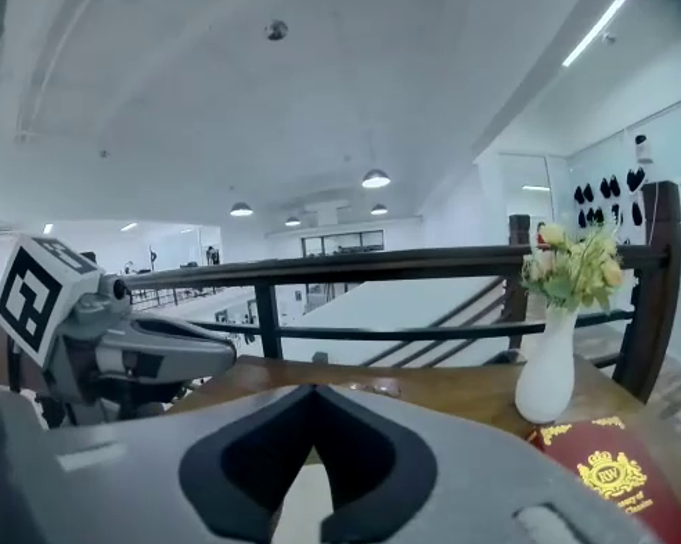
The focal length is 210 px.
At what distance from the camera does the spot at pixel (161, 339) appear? 11.5 cm.
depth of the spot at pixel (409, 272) 53.8 cm.
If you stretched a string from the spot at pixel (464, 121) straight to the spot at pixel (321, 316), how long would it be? 280.8 cm.
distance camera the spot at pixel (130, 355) 9.2 cm.
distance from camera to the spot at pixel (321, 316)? 219.0 cm.
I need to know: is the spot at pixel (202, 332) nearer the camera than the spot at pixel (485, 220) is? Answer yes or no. Yes.
